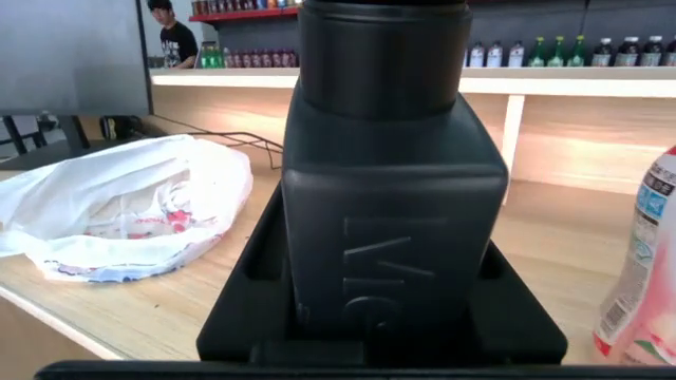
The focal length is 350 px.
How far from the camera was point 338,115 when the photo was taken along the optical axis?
6.6 centimetres

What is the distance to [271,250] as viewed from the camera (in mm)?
87

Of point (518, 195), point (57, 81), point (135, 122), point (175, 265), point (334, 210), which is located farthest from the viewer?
point (135, 122)

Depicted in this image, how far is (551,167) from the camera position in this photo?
538 mm

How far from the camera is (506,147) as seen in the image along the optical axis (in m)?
0.48

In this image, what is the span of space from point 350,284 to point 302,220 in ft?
0.06

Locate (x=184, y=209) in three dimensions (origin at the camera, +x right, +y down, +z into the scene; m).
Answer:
(-0.239, 0.028, 0.538)

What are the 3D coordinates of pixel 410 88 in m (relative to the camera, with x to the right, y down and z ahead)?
(0.013, -0.018, 0.061)

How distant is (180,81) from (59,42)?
285 mm

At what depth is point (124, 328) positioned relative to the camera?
1.099ft

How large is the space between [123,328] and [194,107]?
640 millimetres

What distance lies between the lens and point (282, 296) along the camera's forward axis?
7.5 cm

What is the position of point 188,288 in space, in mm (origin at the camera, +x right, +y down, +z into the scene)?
(-164, 107, 380)

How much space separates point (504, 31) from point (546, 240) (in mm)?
1712

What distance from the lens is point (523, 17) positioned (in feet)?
5.60

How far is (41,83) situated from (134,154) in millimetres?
418

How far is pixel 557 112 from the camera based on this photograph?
502mm

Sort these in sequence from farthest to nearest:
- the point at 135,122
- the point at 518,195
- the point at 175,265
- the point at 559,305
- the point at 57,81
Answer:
the point at 135,122 > the point at 57,81 > the point at 518,195 > the point at 175,265 > the point at 559,305

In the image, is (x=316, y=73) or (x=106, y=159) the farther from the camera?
(x=106, y=159)

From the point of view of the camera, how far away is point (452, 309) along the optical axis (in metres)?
0.07

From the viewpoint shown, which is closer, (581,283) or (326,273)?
(326,273)
